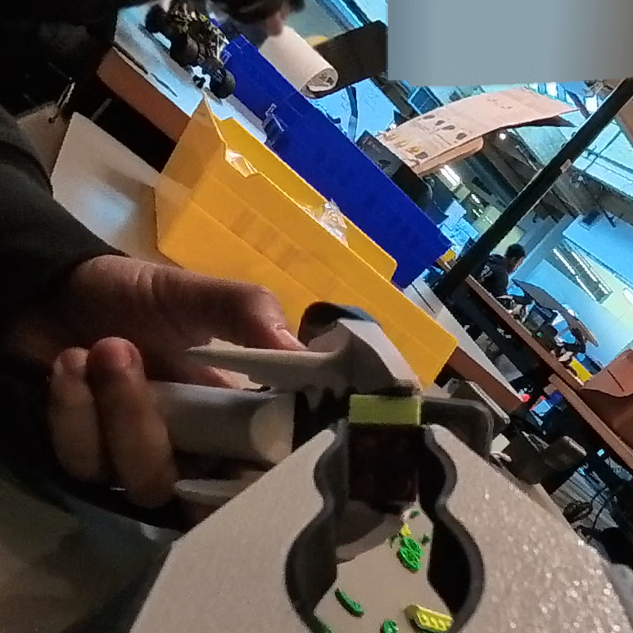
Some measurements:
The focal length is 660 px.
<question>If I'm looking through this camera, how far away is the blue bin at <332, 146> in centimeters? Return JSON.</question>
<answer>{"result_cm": 98.5}</answer>
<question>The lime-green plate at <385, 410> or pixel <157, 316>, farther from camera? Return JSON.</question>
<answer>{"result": "pixel <157, 316>"}</answer>
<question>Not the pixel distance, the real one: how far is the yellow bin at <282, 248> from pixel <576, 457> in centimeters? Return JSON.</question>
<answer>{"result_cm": 53.1}</answer>
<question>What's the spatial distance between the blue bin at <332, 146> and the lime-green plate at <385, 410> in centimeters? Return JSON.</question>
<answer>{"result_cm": 86.9}</answer>
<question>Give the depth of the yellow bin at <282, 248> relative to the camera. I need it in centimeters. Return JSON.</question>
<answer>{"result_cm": 59.5}</answer>
